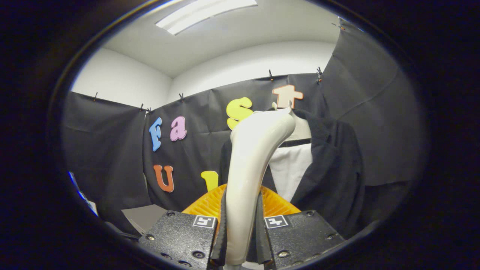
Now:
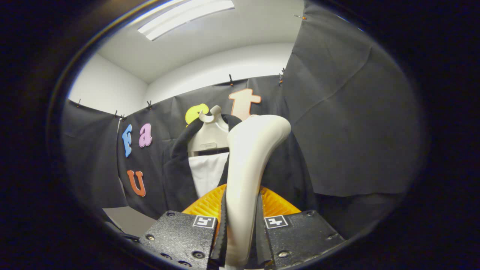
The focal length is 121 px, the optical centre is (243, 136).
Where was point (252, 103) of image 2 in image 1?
[295, 99]
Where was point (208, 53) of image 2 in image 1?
[235, 49]
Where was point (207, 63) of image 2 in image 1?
[237, 58]
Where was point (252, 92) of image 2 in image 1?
[294, 89]
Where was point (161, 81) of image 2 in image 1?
[187, 75]
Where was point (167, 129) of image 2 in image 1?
[205, 122]
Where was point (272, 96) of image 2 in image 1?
[312, 93]
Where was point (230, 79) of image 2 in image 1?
[270, 74]
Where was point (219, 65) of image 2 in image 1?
[250, 61]
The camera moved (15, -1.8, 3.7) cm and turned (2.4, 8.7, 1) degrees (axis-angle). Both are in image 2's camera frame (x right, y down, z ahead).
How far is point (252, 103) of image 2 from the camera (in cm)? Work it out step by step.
In image 1: (295, 99)
Lens distortion: too large to triangulate
Depth by eye ≈ 62.6 cm
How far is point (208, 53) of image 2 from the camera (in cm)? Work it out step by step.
In image 1: (235, 49)
Lens distortion: too large to triangulate
Depth by eye ≈ 114.3 cm
